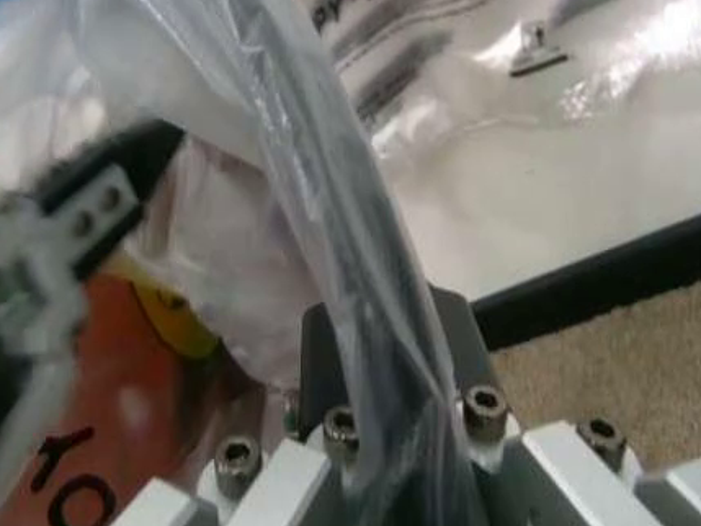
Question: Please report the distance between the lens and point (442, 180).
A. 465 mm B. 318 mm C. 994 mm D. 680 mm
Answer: A

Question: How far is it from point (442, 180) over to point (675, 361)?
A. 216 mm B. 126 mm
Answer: A

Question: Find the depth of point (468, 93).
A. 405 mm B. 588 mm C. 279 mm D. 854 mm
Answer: A

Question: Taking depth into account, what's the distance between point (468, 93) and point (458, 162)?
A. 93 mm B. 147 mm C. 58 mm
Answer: C

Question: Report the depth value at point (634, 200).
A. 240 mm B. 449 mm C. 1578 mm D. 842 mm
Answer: B

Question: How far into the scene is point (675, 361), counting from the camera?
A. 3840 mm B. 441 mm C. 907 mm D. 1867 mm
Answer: B

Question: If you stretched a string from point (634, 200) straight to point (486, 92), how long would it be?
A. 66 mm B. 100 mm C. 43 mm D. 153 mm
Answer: D

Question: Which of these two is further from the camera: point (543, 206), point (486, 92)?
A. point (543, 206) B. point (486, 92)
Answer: A

